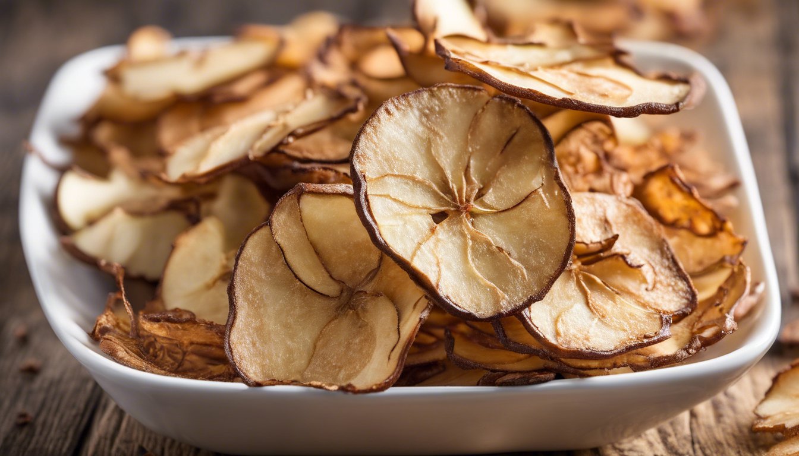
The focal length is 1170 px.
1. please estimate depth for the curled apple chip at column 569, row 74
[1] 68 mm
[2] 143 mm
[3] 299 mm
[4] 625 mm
[3]
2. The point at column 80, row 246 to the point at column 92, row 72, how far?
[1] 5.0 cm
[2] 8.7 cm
[2]
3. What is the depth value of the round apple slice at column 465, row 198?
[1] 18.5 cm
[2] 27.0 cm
[2]
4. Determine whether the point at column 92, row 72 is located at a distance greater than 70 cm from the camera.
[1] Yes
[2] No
[2]
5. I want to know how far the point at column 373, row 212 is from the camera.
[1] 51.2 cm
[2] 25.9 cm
[2]
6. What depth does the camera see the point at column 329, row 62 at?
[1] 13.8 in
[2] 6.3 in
[1]
